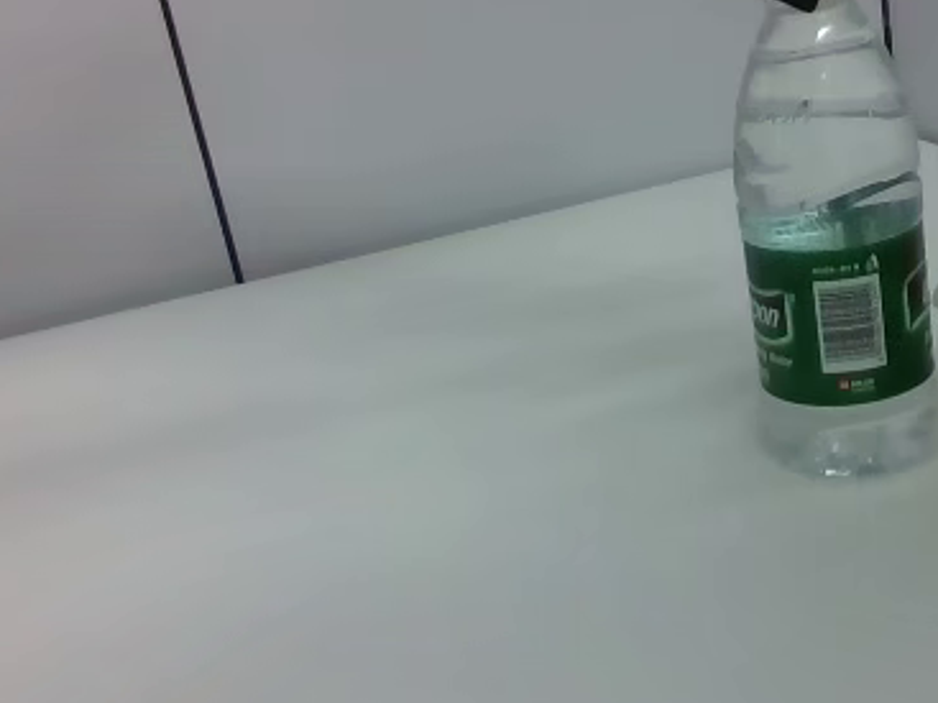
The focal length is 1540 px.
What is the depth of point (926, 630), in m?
0.429
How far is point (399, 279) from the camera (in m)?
0.815
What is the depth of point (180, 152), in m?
0.827
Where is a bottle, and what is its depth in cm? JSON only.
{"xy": [829, 185], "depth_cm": 48.0}
